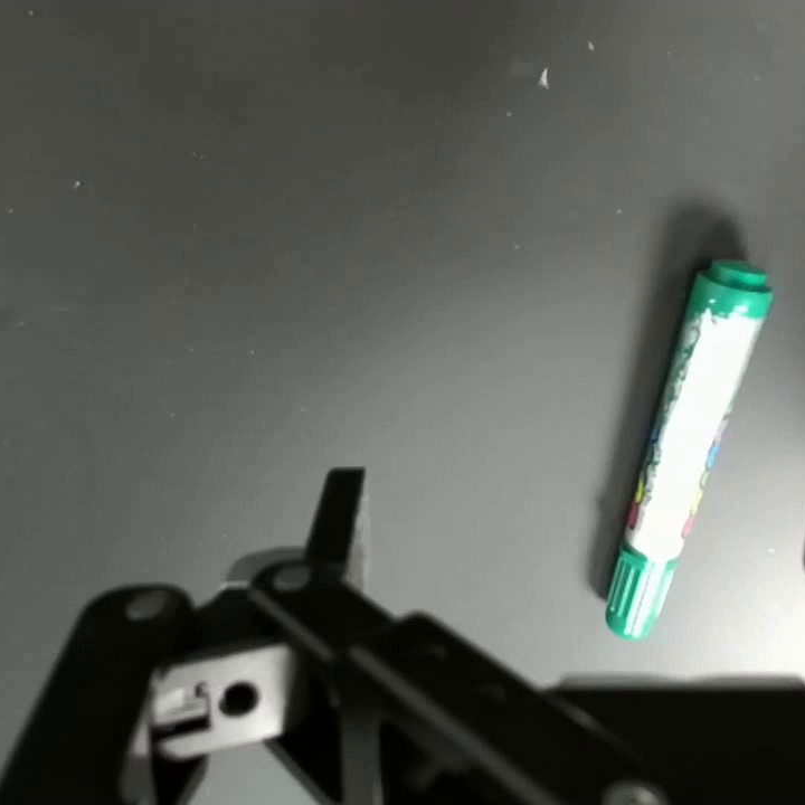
is the marker at column 690, row 431 thinner than 3.4 cm across
Yes or no?
yes
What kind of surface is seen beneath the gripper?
It is a plain, dark grey surface with a few small white specks.
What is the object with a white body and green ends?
A green marker
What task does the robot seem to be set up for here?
Picking up a marker
